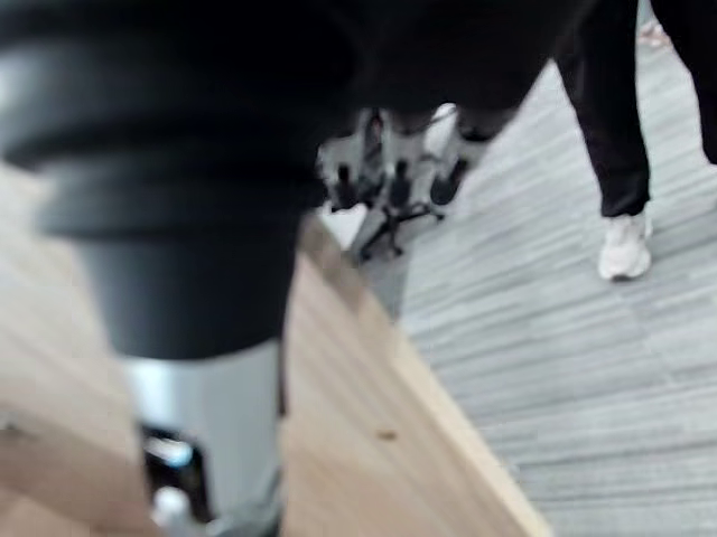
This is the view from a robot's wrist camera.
Could you estimate how far the spot at pixel x=437, y=318 is from the camera? No need to be exact. 52 in
Could you estimate how far the spot at pixel x=547, y=430 is from the camera? No need to be exact. 29 in
Could you estimate how far the spot at pixel x=506, y=283 is from the camera? No need to be exact. 48 in
Could you estimate how far the spot at pixel x=514, y=252 is from the camera? No need to be exact. 53 in
Could you estimate how far the spot at pixel x=323, y=452 is from the camera? No need to be exact. 6 in
need distance the spot at pixel x=514, y=252 to the spot at pixel x=28, y=26
No need to be exact. 59 in
